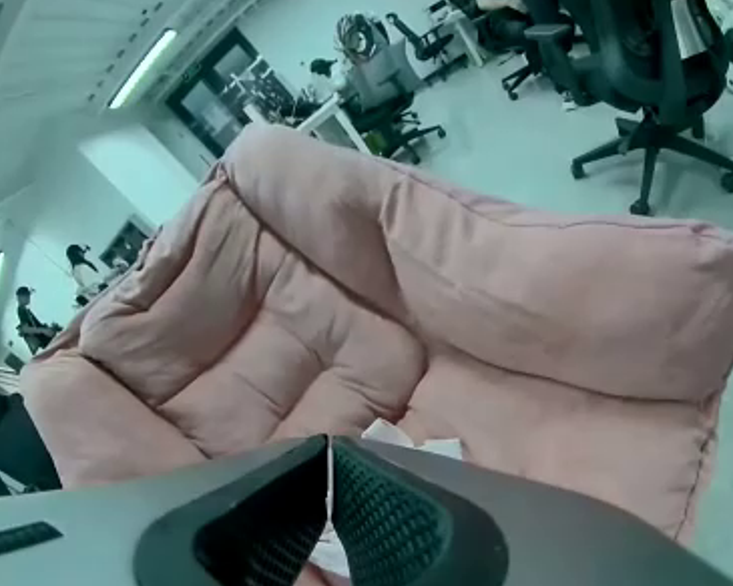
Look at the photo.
How far into the scene is pixel x=503, y=123, counting from the camera in m? No need to be exact. Answer: 1.9
What's the distance to pixel x=187, y=101 from the camera position in m? No need to be exact. Answer: 3.8
Work out how far pixel x=137, y=163 is from the camera's viewpoint. Report lengths in m. No need to be exact. Answer: 3.1
Tell me if pixel x=398, y=131 is beyond 3 metres from the camera. Reply YES or NO. Answer: NO
Give me the range from the camera to pixel x=372, y=99. Report lengths in m. No need to be exact. Answer: 2.1
How far into the scene is pixel x=456, y=71, counting from the camera in m? No need to be exact. Answer: 3.5
Could you estimate how far pixel x=239, y=19 is from the camera in m? No need to be exact. Answer: 3.2
